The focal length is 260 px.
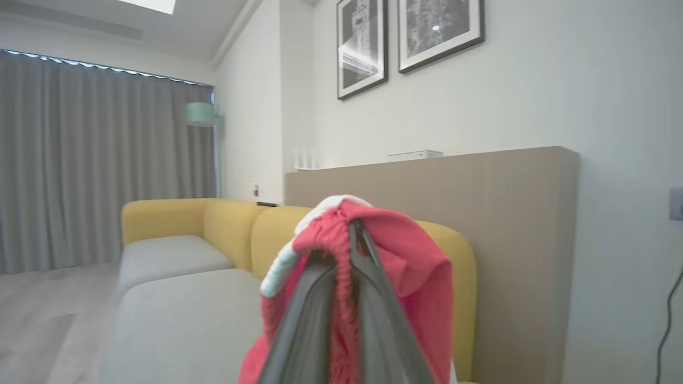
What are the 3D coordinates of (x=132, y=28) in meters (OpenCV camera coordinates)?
(-2.059, -1.735, 2.448)

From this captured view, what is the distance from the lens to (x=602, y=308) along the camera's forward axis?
2.403ft

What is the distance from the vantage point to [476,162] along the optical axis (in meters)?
0.79

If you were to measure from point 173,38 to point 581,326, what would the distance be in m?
3.80

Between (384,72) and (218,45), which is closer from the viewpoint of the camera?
(384,72)

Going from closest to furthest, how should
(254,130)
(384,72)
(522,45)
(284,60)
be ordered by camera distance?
(522,45) → (384,72) → (284,60) → (254,130)

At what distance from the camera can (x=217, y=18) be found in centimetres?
239.7

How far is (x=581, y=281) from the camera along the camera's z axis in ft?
2.54

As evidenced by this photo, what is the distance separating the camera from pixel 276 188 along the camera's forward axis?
1901 millimetres

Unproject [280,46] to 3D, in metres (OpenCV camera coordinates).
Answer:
(-0.414, -1.083, 1.774)

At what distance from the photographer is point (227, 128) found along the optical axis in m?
2.86

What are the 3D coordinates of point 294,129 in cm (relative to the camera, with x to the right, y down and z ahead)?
(-33.3, -53.0, 185.4)

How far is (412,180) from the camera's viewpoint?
979 mm

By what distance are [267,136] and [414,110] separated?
3.849ft

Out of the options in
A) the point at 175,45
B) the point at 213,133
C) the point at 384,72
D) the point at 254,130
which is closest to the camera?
the point at 384,72

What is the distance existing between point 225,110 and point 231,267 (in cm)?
205.4

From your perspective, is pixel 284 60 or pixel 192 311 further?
pixel 284 60

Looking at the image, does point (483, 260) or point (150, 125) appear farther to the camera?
point (150, 125)

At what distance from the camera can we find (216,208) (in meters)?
2.10

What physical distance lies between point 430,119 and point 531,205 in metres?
0.67

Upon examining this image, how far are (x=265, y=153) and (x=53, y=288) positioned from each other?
1.96 meters

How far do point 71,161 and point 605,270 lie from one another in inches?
154.35

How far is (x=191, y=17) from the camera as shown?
2364mm
